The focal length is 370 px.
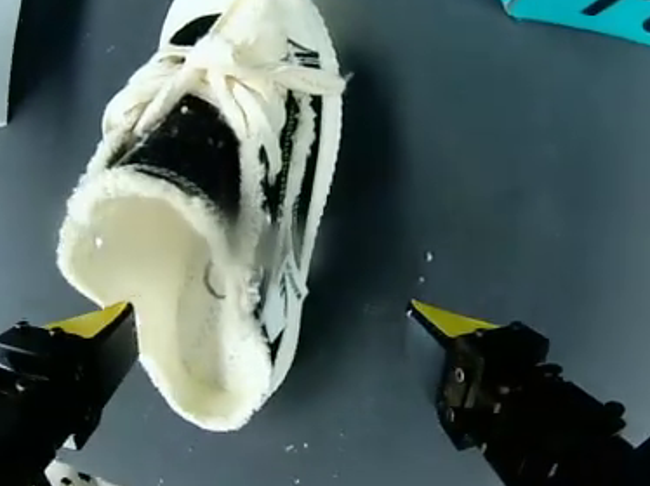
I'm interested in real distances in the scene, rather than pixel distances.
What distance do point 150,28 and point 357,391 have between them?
278 millimetres

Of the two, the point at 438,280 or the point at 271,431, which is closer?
the point at 438,280

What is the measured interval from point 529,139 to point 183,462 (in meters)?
0.35

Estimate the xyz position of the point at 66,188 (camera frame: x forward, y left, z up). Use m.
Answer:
(0.212, 0.182, 0.033)

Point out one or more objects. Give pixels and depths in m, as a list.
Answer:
- shoe [219,188]: 0.108 m

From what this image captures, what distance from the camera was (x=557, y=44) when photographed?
0.613 feet

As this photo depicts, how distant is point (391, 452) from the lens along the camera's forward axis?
24.1 centimetres

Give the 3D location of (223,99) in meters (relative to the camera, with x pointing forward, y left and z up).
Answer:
(0.120, 0.036, 0.051)

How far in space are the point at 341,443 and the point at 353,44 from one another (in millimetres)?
266

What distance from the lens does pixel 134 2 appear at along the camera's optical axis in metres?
0.19

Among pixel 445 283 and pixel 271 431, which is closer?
pixel 445 283

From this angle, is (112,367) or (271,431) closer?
(112,367)

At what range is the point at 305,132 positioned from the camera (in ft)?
0.51

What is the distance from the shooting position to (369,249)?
0.701 ft

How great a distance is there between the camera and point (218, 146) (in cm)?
11.4

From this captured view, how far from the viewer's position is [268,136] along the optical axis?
0.13 m

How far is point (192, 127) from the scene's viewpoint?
0.370ft

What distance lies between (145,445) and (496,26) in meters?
0.41
